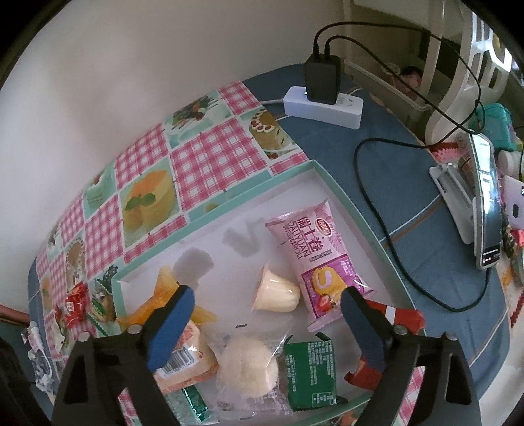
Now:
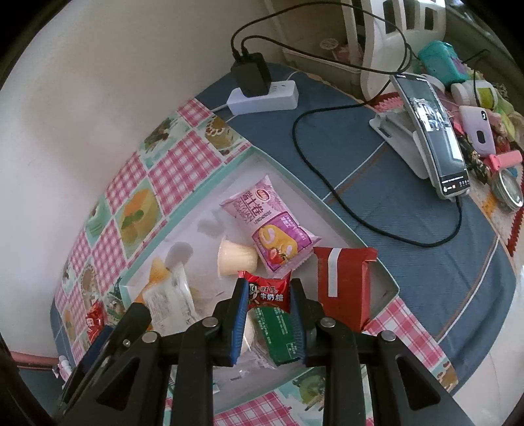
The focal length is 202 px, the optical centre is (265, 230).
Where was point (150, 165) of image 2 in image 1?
[174, 144]
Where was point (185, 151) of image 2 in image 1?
[222, 139]
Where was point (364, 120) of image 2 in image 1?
[422, 164]
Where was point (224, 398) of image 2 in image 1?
out of view
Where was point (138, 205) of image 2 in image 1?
[150, 187]
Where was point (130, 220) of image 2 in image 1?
[137, 202]
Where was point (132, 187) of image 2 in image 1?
[148, 164]
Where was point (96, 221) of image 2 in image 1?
[97, 191]
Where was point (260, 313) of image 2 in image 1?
[292, 361]
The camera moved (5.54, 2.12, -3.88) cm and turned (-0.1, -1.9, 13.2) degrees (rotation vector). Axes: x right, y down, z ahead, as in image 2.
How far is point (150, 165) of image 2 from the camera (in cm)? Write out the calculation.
Same point in image 1: (174, 144)
Lens distortion: too large to triangulate
Depth ≈ 33.5 cm
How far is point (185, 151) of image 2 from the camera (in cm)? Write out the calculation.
Same point in image 1: (222, 139)
Lens distortion: too large to triangulate
Depth ≈ 31.7 cm
